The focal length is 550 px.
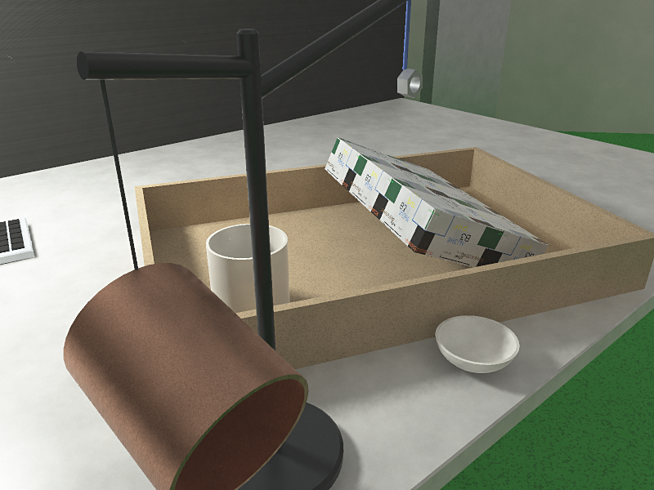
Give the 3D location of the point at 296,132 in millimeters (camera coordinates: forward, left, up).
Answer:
(1375, 77, 282)

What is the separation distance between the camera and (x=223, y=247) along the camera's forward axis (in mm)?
642

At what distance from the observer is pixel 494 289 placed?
0.614 metres

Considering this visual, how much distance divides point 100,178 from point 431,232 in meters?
0.732

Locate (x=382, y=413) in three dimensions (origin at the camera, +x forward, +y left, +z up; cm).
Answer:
(50.9, -5.1, -15.7)

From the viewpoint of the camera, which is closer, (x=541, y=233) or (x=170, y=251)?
(x=170, y=251)

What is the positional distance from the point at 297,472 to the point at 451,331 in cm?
24.4

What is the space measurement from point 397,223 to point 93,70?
46.7 centimetres

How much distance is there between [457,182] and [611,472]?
805 millimetres

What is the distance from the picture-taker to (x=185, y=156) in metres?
1.204

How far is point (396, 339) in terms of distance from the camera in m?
0.596

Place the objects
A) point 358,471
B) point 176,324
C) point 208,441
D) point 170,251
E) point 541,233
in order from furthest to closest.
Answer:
point 541,233
point 170,251
point 358,471
point 208,441
point 176,324

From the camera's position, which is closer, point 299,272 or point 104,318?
point 104,318

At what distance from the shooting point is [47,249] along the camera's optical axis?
31.76 inches

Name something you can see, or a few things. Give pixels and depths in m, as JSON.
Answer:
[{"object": "mug", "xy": [182, 380], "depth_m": 0.262}, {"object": "box", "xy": [428, 209], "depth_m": 0.625}, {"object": "bowl", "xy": [477, 343], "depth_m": 0.596}, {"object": "nut", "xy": [409, 82], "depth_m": 0.422}]

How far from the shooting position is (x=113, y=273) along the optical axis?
742 millimetres

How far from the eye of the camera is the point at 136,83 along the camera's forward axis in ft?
3.896

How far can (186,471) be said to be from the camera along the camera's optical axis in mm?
308
